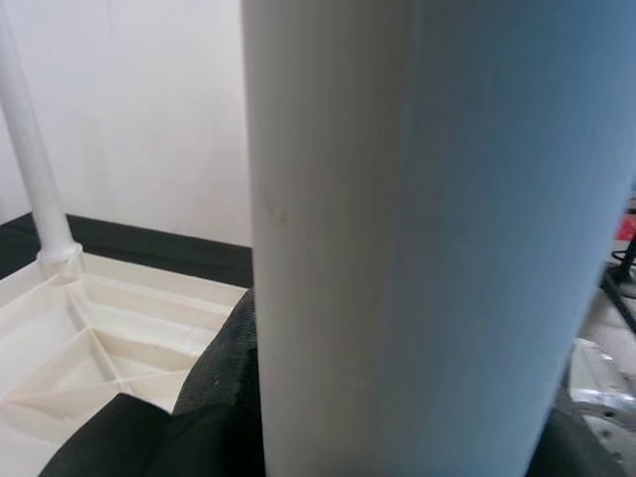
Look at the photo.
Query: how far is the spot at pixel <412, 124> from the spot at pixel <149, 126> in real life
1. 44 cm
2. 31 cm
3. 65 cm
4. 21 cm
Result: 3.
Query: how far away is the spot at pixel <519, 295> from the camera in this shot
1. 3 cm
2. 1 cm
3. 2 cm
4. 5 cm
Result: 4.
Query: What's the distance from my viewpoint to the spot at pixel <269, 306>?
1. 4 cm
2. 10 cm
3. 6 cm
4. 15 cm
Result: 3.
